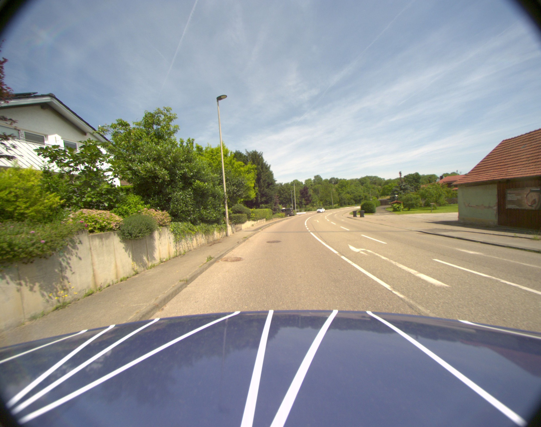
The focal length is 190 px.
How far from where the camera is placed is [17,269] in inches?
96.7

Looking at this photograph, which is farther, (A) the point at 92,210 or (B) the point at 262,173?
(B) the point at 262,173

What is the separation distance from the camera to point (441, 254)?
7196 millimetres

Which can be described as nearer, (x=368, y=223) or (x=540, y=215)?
(x=540, y=215)

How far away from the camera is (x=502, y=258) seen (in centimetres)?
644

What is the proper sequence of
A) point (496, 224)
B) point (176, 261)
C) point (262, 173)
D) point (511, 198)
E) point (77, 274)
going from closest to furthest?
1. point (77, 274)
2. point (176, 261)
3. point (511, 198)
4. point (496, 224)
5. point (262, 173)

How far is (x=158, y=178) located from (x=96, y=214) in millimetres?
1811

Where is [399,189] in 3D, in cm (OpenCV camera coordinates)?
(3756, -776, 5571)

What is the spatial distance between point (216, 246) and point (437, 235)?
12.7 m

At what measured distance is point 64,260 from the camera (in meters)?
3.14

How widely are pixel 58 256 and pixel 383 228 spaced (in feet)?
63.2

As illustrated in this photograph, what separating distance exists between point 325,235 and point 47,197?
42.0 feet

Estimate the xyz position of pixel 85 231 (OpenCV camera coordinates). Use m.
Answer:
(-3.71, 0.31, 3.79)

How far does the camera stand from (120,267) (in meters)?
4.21

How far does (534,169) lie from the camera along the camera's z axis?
42.5ft

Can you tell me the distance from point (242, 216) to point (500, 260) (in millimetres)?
13674

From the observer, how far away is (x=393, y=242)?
9766 mm

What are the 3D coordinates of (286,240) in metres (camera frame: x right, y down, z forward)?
(0.87, 1.50, 11.30)

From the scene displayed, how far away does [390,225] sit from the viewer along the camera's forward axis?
18485mm

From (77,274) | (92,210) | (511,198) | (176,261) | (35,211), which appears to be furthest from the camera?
(511,198)

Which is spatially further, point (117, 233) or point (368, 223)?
point (368, 223)

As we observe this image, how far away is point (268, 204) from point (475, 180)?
21.5 metres

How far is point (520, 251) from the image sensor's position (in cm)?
695
